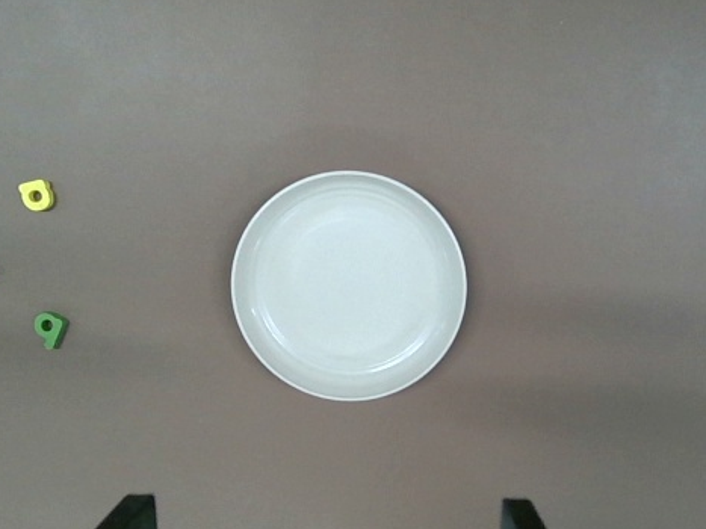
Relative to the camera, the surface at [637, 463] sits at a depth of 52.6 cm.
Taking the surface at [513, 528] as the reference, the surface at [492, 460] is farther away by 40.7 cm.
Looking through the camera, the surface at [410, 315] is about 51.2 cm away.
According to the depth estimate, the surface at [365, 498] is 55.3 cm from the camera.
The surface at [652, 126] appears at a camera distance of 47.6 cm.
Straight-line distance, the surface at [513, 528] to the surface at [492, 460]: 43.6 cm.
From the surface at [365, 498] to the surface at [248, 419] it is 13.6 cm.
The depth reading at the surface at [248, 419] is 54.7 cm.
